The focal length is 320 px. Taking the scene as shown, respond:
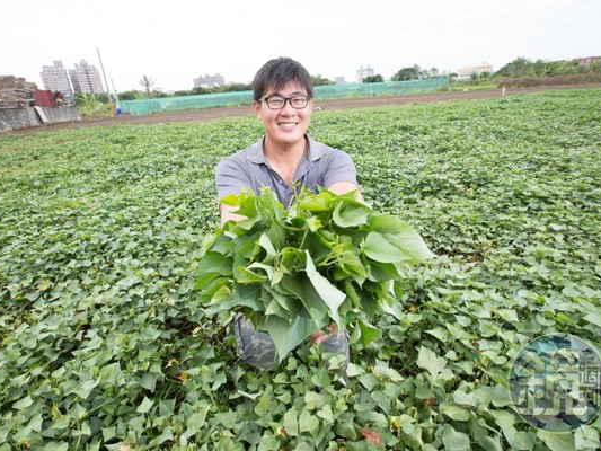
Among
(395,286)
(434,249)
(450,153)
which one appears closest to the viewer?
(395,286)

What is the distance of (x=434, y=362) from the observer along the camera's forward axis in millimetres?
1419

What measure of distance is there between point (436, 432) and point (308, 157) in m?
1.79

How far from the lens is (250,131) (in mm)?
11169

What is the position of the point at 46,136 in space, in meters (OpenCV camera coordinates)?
(-12.20, -4.26, 14.79)

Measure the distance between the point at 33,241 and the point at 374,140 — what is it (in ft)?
24.2

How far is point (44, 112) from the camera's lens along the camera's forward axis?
73.0 ft

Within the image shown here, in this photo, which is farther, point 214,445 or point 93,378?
point 93,378

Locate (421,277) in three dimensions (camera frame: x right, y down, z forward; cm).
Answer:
(87, 38, 235)

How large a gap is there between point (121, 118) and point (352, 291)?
1215 inches

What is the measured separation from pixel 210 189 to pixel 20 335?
3152mm

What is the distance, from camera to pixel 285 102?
6.77ft

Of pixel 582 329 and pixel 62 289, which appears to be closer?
pixel 582 329

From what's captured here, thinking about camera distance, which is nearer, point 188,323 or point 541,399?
point 541,399

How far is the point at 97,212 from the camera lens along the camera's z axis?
410 centimetres

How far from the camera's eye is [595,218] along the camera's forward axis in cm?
321

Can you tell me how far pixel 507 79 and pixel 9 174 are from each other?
1697 inches

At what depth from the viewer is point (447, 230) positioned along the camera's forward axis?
11.2 feet

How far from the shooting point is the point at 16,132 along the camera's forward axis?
18320mm

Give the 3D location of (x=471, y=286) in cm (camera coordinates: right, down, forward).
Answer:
(119, 43, 227)

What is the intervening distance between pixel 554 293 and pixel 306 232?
1925 millimetres

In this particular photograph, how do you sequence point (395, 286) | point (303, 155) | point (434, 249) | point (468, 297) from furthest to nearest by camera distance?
point (434, 249) → point (303, 155) → point (468, 297) → point (395, 286)

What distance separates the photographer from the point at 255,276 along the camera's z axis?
102 cm
